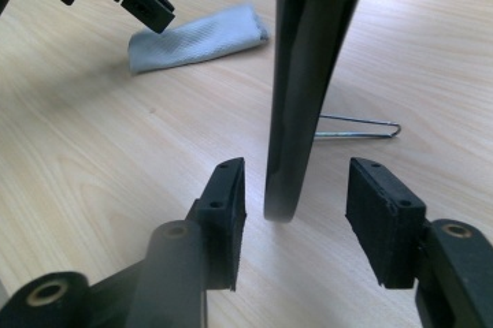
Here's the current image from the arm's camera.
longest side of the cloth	133 millimeters
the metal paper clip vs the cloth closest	The metal paper clip
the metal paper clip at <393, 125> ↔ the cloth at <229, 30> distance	178 millimeters
